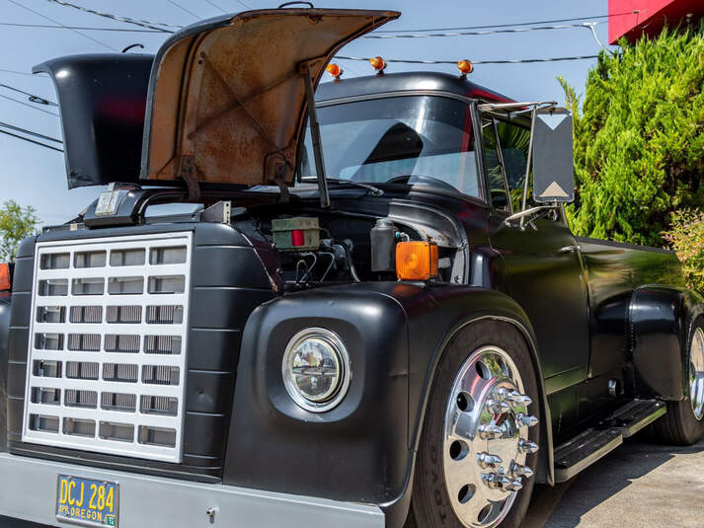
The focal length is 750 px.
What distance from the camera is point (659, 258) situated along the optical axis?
606 cm

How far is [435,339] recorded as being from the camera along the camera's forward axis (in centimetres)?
270

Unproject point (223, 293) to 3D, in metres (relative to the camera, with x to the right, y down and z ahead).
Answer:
(-0.46, 0.11, 2.72)

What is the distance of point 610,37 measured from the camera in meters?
13.7

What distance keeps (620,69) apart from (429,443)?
10.5m

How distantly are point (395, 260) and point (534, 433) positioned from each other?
1.00m

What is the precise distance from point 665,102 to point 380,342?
9.85m

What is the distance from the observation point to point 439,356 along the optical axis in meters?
2.73

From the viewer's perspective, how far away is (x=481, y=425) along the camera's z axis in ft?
9.73

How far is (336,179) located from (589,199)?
327 inches

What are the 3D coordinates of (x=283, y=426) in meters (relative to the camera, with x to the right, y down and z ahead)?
(-0.23, 0.55, 2.55)

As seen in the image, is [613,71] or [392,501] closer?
[392,501]

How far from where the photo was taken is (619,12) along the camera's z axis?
13408 mm

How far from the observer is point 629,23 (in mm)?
12916

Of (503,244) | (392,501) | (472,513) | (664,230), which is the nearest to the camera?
(392,501)

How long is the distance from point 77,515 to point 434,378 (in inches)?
56.1

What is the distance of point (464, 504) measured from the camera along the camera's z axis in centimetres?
290

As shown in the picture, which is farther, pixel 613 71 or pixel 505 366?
pixel 613 71

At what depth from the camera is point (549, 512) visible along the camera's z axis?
3.96 meters

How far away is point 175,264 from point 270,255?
35cm

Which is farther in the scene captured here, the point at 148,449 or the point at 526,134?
the point at 526,134

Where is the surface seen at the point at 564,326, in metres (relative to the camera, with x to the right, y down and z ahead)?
(1.23, 0.36, 4.35)

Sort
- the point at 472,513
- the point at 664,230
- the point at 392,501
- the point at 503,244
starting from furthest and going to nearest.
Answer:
the point at 664,230
the point at 503,244
the point at 472,513
the point at 392,501
